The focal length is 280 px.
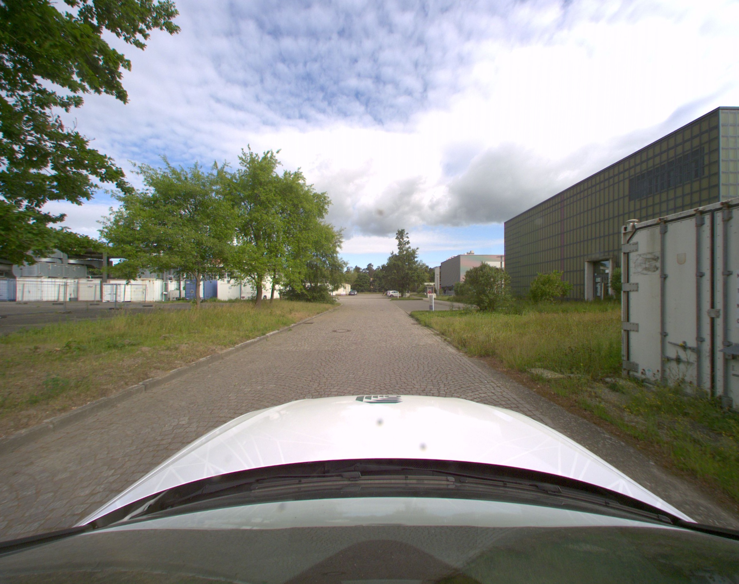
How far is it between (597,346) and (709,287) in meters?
1.66

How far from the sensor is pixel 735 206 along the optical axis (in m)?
3.17

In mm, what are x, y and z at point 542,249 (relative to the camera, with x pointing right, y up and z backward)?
(17221, 4160, -28330)

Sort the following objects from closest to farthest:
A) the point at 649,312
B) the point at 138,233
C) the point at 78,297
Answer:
the point at 649,312 < the point at 138,233 < the point at 78,297

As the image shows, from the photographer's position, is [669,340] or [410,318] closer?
[669,340]

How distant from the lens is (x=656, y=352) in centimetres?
409

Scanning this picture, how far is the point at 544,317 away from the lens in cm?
1181

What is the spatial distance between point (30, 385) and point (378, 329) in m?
9.21

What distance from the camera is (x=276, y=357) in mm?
6698

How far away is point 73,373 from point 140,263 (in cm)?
860

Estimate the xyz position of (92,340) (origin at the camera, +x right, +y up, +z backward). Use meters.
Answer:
(-7.30, -1.27, -7.15)

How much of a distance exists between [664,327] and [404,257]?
54.0 meters

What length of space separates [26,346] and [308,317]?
10.2m

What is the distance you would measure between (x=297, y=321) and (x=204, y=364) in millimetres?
7810

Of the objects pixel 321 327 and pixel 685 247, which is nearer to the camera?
pixel 685 247

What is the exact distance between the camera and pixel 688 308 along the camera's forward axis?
12.0 feet

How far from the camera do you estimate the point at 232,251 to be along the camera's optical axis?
586 inches

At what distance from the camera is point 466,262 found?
2221 inches

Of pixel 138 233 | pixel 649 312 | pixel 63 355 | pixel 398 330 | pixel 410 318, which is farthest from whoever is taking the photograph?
pixel 410 318

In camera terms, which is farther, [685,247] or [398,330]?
[398,330]

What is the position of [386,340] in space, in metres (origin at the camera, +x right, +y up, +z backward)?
(0.37, -1.55, -8.77)

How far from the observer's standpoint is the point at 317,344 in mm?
8318

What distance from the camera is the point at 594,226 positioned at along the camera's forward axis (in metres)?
21.6
